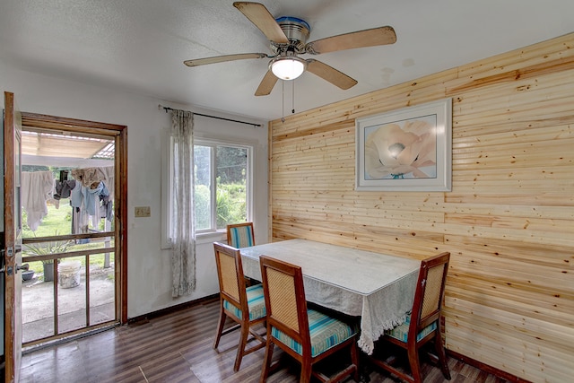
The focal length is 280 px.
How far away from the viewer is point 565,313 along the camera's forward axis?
1888 mm

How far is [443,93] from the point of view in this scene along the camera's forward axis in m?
2.48

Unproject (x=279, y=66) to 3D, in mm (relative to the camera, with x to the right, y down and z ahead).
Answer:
(-49, -798, 1782)

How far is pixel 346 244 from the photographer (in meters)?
3.27

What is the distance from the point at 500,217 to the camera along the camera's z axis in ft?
7.07

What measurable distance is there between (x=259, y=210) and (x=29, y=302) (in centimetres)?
294

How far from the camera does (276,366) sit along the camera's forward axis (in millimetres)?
2189

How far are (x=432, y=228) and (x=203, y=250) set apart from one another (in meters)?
2.71

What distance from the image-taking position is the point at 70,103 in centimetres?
270

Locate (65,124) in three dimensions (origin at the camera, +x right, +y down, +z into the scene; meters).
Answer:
(-2.15, -0.65, 2.70)

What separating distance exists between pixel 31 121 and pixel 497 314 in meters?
4.31

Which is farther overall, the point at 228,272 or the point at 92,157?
the point at 92,157

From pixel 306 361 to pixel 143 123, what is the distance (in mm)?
2899

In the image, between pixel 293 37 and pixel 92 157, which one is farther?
pixel 92 157

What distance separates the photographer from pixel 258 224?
14.0ft

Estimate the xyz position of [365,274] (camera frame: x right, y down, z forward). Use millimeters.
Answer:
(622, 654, 2207)

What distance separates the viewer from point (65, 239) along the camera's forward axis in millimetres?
2934

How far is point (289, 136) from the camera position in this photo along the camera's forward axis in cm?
406

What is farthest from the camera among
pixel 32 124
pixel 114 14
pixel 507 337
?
pixel 32 124

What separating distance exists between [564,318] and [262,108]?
3.46 meters

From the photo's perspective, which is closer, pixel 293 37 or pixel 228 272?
pixel 293 37

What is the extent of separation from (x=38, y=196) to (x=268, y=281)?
288cm

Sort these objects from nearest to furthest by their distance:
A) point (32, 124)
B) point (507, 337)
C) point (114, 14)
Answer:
point (114, 14) < point (507, 337) < point (32, 124)
